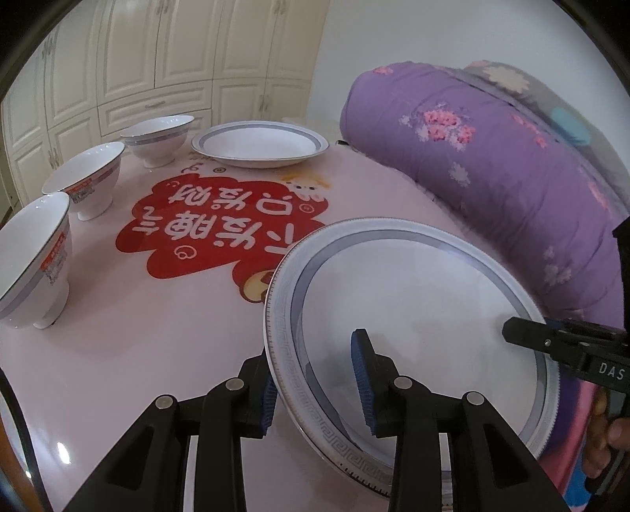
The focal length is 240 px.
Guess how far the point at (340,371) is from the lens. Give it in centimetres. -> ~11.9 centimetres
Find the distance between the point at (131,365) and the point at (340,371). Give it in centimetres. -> ~12.3 centimetres
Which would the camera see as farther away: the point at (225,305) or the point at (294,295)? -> the point at (225,305)
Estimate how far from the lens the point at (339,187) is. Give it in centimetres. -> ~28.8 centimetres
